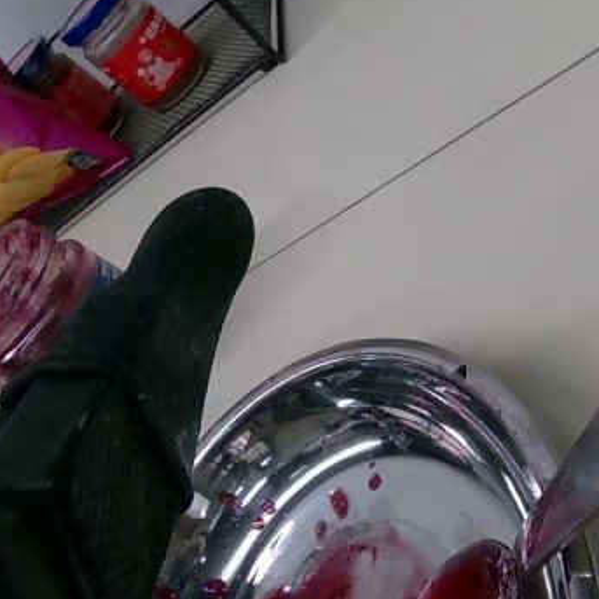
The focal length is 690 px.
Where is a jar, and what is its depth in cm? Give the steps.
Location: (126, 37)
Edge pixels: (109, 75), (163, 15)
Span in the image = √((163 − 109)² + (75 − 15)²) = 81 px
Real span ≈ 5.6 cm
Distance from the camera = focal length × real span ÷ span in the image = 690 × 5.6 ÷ 81 = 47.7 cm
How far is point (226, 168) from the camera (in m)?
0.379
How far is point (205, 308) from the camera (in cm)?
9.1
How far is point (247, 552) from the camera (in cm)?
19.9
